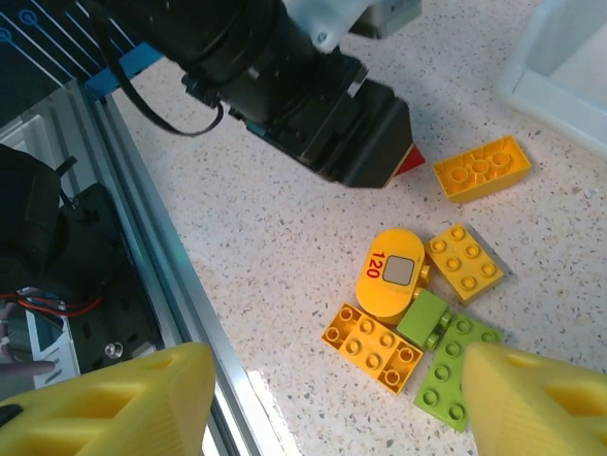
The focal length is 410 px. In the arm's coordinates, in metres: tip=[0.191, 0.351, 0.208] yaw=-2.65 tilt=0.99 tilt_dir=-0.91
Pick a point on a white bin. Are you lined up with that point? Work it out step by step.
White bin: pixel (587, 49)
Going straight down, the gripper lands at: (415, 410)
Offset right in the picture ≈ 0.177 m
Offset up in the picture ≈ 0.274 m
Picture right, in the arm's axes = (cos(yaw), sin(yaw)) = (cos(-2.65), sin(-2.65)) = (-0.882, -0.472)
Picture up, in the arm's axes = (-sin(yaw), cos(yaw)) = (0.472, -0.882)
Move = offset right × picture right + offset up × picture up = 0.177 × (-0.882, -0.472) + 0.274 × (0.472, -0.882) = (-0.027, -0.325) m
New position = tip + move = (0.191, 0.351) + (-0.027, -0.325) = (0.164, 0.026) m
Length of the move = √((-0.027)² + (-0.325)²) = 0.326 m
Lined up (within 0.02 m)? 0.326 ≥ 0.02, so no
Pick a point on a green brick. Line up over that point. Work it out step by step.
Green brick: pixel (427, 319)
Going straight down, the gripper lands at: (415, 410)
Offset right in the picture ≈ 0.015 m
Offset up in the picture ≈ 0.050 m
Picture right, in the arm's axes = (cos(yaw), sin(yaw)) = (cos(-2.65), sin(-2.65)) = (-0.882, -0.472)
Picture up, in the arm's axes = (-sin(yaw), cos(yaw)) = (0.472, -0.882)
Move = offset right × picture right + offset up × picture up = 0.015 × (-0.882, -0.472) + 0.050 × (0.472, -0.882) = (0.010, -0.051) m
New position = tip + move = (0.191, 0.351) + (0.010, -0.051) = (0.201, 0.300) m
Length of the move = √(0.010² + (-0.051)²) = 0.052 m
Already lined up (within 0.02 m)? 0.052 ≥ 0.02, so no
